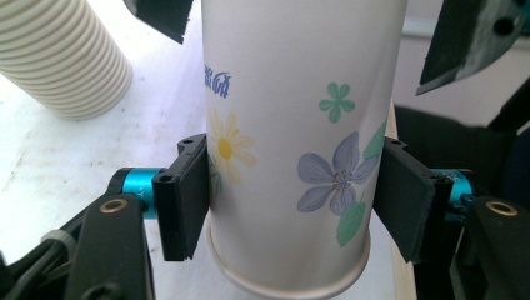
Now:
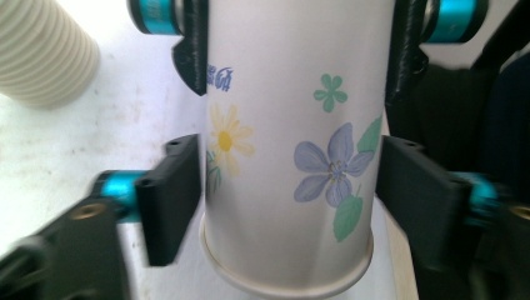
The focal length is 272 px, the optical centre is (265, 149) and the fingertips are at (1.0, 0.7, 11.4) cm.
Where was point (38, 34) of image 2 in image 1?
[83, 52]
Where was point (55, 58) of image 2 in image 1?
[93, 75]
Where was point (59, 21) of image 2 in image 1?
[104, 43]
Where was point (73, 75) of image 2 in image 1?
[105, 92]
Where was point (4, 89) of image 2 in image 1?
[41, 98]
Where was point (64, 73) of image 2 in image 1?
[98, 89]
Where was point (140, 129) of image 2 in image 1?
[159, 150]
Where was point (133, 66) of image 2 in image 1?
[161, 91]
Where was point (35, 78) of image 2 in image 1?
[72, 91]
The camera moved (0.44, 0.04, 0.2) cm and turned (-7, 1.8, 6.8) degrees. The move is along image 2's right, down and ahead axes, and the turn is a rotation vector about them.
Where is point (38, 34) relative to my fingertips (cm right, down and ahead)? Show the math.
Match in image 1: (83, 52)
Lens distortion: small
With the camera's turn undone = (83, 52) rotated by (7, -1.8, -6.8) degrees = (48, 35)
Parallax in x = 48 − 38 = 10 px
Pixels from centre = 48 − 265 = -217 px
Depth = (focal length × move right − pixels from centre × move ahead) / parallax = (272 × 0.44 − (-217) × 0.2) / 10 = (119.68 − (-43.4)) / 10 = 163.08 / 10 = 16.3 cm
Right of the camera = (x − centre x) × depth / focal length = (38 − 265) × 16.3 / 272 = -13.6 cm
Down from the camera = (y − centre y) × depth / focal length = (34 − 149) × 16.3 / 272 = -6.9 cm
From the fingertips = (right, down, depth) − fingertips = (-13.6, -6.9, 16.3) − (1.0, 0.7, 11.4) = (-14.6, -7.6, 4.9) cm
Between the fingers? no
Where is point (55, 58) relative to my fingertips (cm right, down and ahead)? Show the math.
Match in image 1: (93, 75)
Lens distortion: small
With the camera's turn undone = (93, 75) rotated by (7, -1.8, -6.8) degrees = (64, 59)
Parallax in x = 64 − 55 = 9 px, too small to triangulate
Depth by eye ≈ 17.6 cm
Right of the camera ≈ -13.7 cm
Down from the camera ≈ -6.0 cm
From the fingertips = (right, down, depth) − fingertips = (-13.7, -6.0, 17.6) − (1.0, 0.7, 11.4) = (-14.7, -6.7, 6.2) cm
Between the fingers? no
